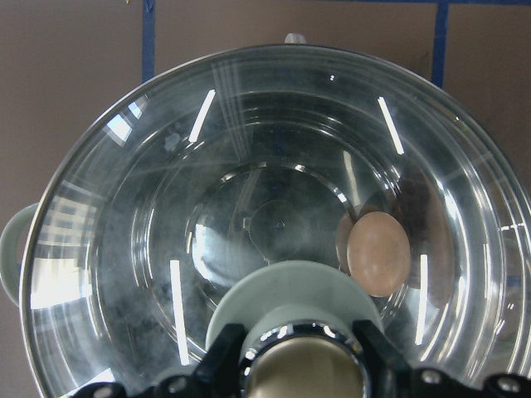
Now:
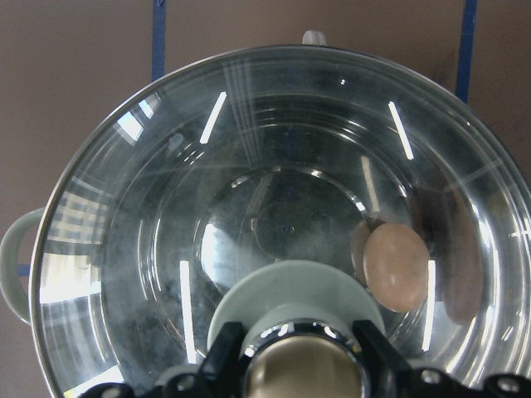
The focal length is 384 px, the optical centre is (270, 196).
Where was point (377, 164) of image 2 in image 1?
[358, 158]
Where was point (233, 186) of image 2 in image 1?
[222, 182]
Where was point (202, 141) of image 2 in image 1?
[191, 139]
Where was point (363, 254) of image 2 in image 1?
[347, 245]
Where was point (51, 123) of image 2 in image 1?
[45, 124]
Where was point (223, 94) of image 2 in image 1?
[212, 92]
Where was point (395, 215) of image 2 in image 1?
[374, 205]
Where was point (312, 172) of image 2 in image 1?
[296, 167]
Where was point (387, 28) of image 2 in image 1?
[365, 31]
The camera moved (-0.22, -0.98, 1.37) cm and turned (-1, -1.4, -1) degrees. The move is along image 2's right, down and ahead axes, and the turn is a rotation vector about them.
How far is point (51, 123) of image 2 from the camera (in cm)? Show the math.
Match in image 1: (45, 124)
Lens distortion: small
With the camera's turn undone = (45, 124) rotated by (1, 1.4, 1) degrees = (58, 114)
Shift in y = 114 − 123 = -9 px, too small to triangulate
Depth by eye ≈ 31.3 cm
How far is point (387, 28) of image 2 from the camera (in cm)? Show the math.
Match in image 1: (365, 31)
Lens distortion: small
With the camera's turn undone = (365, 31) rotated by (1, 1.4, 1) degrees = (379, 24)
Shift in x = 379 − 387 = -8 px, too small to triangulate
Depth by eye ≈ 29.6 cm
